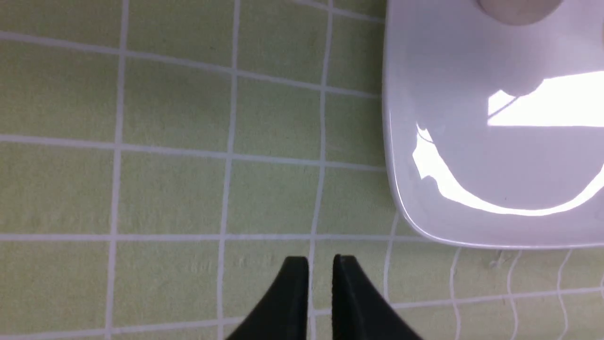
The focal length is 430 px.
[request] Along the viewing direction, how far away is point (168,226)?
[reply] about 20.2 centimetres
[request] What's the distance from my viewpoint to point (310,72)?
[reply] about 22.1 centimetres
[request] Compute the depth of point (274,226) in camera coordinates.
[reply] about 22.2 centimetres
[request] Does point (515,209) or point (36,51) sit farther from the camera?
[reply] point (515,209)
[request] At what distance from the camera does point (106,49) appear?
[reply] about 18.6 centimetres
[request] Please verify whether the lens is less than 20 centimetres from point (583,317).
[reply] no
